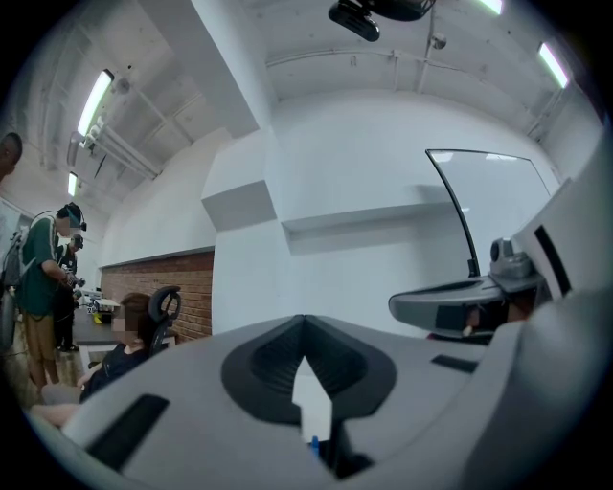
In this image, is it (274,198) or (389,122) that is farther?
(389,122)

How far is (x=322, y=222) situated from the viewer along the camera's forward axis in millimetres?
776

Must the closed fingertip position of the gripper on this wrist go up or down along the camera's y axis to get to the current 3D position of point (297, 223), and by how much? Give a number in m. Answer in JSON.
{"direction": "up", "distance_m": 0.167}

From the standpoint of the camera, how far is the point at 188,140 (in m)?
1.392

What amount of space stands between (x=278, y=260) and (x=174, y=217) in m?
1.157

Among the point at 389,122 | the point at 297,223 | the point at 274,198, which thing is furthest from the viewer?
the point at 389,122

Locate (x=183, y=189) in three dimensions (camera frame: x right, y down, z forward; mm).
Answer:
(-1209, -537, 1115)

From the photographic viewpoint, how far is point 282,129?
1.011 meters

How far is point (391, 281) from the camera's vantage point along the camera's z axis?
0.685 metres

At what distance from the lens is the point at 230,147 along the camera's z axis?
782mm

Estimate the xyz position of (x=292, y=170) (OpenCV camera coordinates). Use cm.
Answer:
(-8.6, -45.5, 83.0)

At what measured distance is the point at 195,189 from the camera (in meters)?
1.060

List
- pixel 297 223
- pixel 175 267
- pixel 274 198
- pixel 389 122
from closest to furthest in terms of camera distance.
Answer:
pixel 274 198, pixel 297 223, pixel 389 122, pixel 175 267

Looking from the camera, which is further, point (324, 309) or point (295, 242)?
point (295, 242)

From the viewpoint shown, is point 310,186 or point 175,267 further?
point 175,267

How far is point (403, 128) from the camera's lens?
2.658ft

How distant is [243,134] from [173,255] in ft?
3.634

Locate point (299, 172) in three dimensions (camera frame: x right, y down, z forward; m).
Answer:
(-0.044, -0.433, 0.815)

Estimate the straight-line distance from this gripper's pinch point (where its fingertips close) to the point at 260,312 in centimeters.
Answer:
57.6

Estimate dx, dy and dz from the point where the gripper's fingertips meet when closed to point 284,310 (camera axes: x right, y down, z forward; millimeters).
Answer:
(-104, 242, 496)

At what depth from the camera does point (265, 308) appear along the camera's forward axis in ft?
1.921

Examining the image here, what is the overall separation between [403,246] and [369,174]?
449 millimetres

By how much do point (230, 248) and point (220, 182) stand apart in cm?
36.4

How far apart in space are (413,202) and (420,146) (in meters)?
0.536

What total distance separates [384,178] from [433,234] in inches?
17.80

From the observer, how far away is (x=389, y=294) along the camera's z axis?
0.666 metres

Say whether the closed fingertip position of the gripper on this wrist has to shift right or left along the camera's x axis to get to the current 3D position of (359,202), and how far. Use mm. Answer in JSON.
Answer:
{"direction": "right", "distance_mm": 258}
